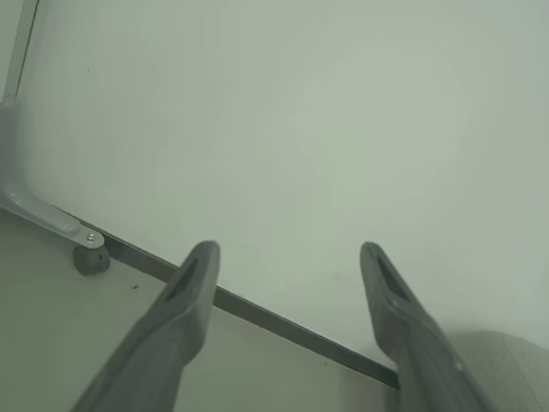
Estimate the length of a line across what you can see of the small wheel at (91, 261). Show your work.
True size ≈ 6.3 cm
Opposite edges: (74, 261), (109, 261)
Apparent size = 109 − 74 = 35 px
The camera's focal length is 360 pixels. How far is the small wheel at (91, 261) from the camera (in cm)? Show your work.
Depth = focal length × true size / apparent size = 360 × 6.3 / 35 = 64.8 cm
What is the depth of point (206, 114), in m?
0.560
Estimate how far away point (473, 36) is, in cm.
47.8
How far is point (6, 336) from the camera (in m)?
0.511
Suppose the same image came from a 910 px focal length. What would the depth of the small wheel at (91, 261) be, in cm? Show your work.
Depth = focal length × true size / apparent size = 910 × 6.3 / 35 = 163.8 cm
